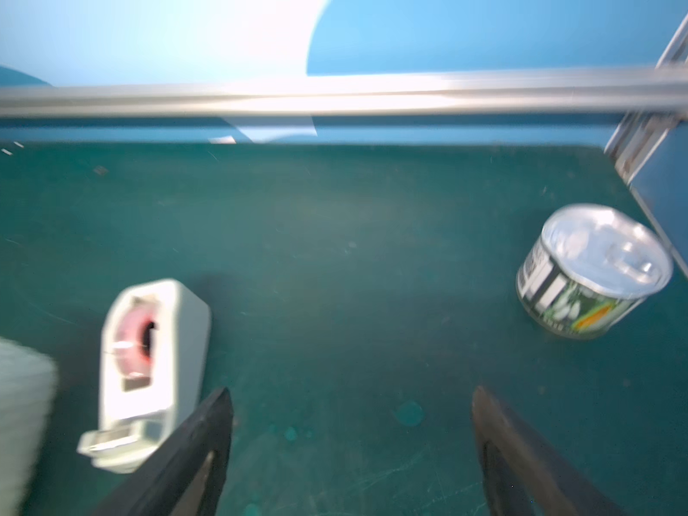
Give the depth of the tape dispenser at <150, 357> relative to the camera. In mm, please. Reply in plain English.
In this image, the depth of the tape dispenser at <150, 357> is roughly 218 millimeters.
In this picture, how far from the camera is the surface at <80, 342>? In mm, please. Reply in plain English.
From the viewpoint of this photo, the surface at <80, 342> is 271 millimeters away.
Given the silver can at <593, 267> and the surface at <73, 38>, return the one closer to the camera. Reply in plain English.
Between the silver can at <593, 267> and the surface at <73, 38>, the one closer to the camera is the silver can at <593, 267>.
